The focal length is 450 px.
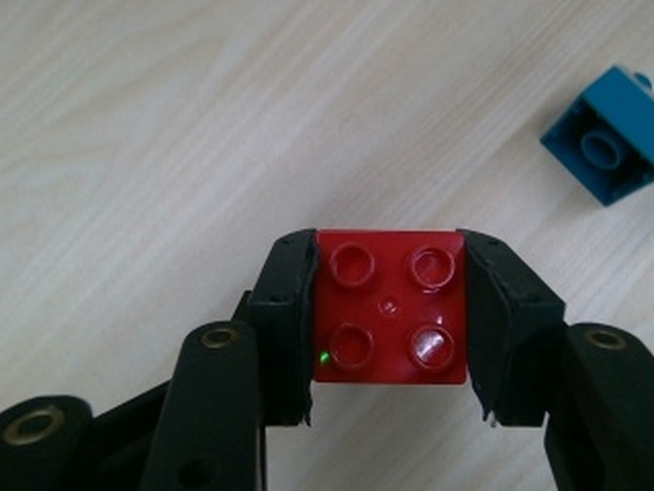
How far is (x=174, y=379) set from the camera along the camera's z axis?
0.06 m

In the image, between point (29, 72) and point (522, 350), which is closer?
point (522, 350)

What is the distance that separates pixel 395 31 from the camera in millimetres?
162

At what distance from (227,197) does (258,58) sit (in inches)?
2.14

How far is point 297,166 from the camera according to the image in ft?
0.51

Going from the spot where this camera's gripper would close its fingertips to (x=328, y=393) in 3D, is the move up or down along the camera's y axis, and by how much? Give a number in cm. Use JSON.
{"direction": "down", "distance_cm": 3.9}

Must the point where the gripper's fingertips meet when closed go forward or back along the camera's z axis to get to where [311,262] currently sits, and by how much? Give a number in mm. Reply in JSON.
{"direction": "back", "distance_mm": 19}

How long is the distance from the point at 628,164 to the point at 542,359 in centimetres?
9.3

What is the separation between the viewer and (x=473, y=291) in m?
0.09

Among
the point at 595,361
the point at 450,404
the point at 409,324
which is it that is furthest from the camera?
the point at 450,404

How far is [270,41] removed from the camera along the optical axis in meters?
0.17

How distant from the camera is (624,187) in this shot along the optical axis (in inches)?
5.19

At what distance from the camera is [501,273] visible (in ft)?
0.27

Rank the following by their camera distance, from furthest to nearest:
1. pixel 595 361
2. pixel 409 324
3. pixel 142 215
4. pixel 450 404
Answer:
pixel 142 215, pixel 450 404, pixel 409 324, pixel 595 361

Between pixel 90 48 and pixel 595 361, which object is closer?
pixel 595 361

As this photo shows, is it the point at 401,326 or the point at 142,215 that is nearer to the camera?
the point at 401,326

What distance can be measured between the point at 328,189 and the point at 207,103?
5.6 cm

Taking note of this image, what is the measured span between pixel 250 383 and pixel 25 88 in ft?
0.57

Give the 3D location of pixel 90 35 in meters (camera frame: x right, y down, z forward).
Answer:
(-0.091, -0.081, 0.176)

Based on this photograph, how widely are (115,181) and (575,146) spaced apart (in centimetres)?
16.0

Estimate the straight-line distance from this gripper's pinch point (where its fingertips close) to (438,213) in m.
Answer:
0.04

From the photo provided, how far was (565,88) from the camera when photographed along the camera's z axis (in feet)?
0.50

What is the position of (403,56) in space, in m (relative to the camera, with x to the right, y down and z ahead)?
(0.028, -0.069, 0.160)

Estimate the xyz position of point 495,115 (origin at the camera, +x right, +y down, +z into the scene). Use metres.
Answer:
(0.059, -0.045, 0.152)

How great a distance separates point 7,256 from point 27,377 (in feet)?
0.14

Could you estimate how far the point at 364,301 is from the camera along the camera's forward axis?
3.71 inches

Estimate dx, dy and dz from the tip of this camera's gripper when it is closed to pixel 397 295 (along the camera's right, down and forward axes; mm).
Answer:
(0, 3, -19)
